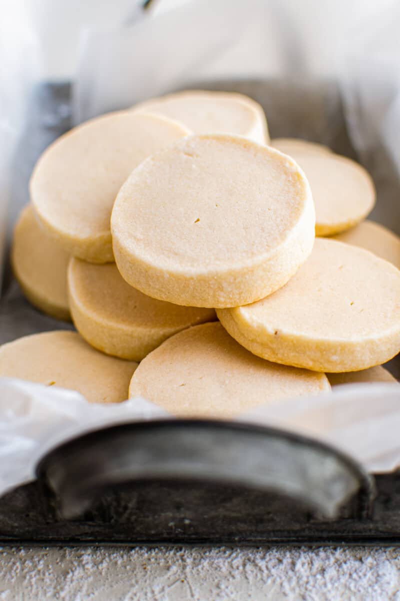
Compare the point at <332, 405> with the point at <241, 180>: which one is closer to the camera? The point at <332, 405>.
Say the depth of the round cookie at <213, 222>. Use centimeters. 26.3 cm.
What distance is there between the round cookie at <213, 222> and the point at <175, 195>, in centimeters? 1.7 cm.
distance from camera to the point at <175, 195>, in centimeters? 27.2 cm.
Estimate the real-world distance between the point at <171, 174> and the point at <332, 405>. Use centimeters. 9.5 cm.
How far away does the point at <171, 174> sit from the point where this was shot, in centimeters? 27.7 cm.
